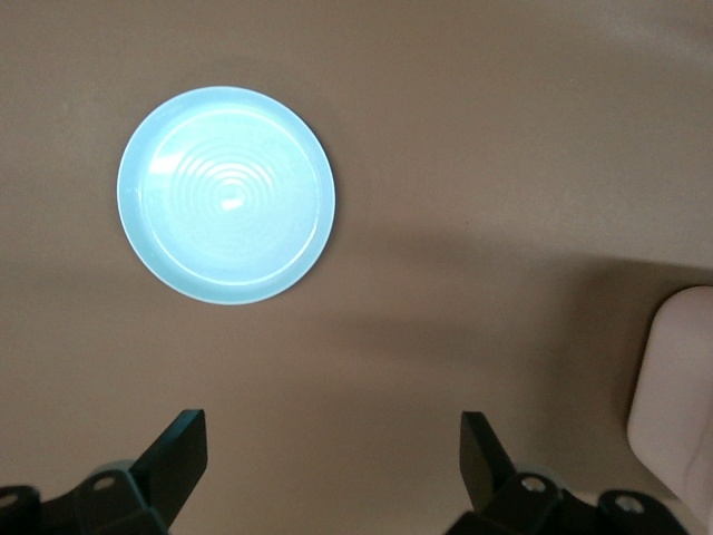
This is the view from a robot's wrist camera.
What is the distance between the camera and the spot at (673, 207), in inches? 16.6 in
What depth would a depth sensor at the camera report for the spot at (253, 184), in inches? 15.1 in
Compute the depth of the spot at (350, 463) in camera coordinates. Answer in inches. 17.3 in
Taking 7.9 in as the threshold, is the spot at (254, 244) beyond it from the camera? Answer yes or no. yes
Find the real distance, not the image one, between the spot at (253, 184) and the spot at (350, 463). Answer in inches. 11.5 in
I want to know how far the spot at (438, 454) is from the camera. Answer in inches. 17.5 in
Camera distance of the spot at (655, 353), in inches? 16.5 in
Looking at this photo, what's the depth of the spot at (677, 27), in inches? 15.6 in
